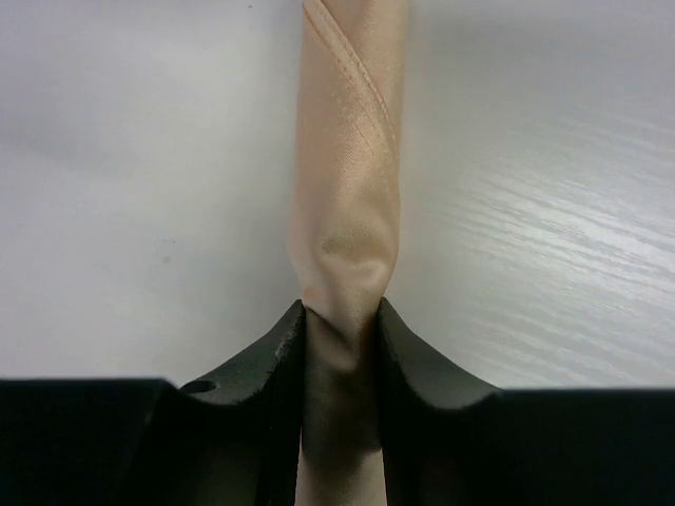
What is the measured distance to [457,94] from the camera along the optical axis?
147 millimetres

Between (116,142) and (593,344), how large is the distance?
0.657ft

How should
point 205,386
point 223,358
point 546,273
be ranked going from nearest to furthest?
point 205,386 < point 546,273 < point 223,358

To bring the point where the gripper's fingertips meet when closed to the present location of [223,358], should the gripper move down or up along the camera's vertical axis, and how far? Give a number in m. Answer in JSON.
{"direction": "down", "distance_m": 0.023}

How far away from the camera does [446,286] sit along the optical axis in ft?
0.481

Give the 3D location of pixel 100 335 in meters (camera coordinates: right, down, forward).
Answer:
(-0.104, 0.035, 0.175)

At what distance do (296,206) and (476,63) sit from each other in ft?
0.271

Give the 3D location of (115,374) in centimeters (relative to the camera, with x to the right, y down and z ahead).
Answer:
(-9.6, 5.1, 17.3)

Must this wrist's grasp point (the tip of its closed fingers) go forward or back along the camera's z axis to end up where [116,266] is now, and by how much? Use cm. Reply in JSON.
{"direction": "forward", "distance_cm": 2.5}

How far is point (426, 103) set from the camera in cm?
14.9

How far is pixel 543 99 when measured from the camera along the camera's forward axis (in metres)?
0.141

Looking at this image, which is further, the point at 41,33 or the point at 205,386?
the point at 41,33

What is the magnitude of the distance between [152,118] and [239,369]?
131 millimetres

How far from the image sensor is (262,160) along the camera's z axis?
16.2 cm

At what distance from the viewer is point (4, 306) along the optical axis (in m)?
0.185

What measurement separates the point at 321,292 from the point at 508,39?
111 millimetres

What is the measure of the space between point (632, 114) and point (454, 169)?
0.060 m

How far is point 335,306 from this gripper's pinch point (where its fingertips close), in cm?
3.0

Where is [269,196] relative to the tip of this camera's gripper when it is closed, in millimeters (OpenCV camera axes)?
(-27, -41, 11)

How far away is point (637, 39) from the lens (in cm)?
13.6

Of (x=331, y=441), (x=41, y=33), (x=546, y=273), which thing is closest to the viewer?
(x=331, y=441)

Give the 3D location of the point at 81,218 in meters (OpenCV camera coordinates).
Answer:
(-0.114, -0.016, 0.178)

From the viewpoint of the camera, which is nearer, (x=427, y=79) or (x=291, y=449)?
(x=291, y=449)

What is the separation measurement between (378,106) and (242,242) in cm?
7.5

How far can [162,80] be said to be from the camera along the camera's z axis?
171 millimetres

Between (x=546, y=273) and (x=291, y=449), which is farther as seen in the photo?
(x=546, y=273)

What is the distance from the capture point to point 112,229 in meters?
0.175
